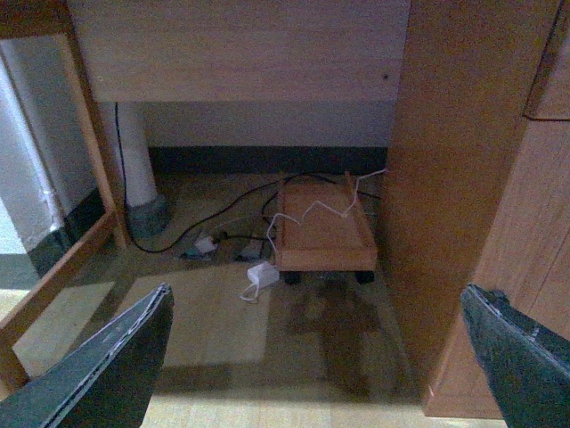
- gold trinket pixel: Not in frame
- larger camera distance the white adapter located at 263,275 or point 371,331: The white adapter located at 263,275
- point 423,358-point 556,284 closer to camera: Point 556,284
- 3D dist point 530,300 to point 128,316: 0.54 m
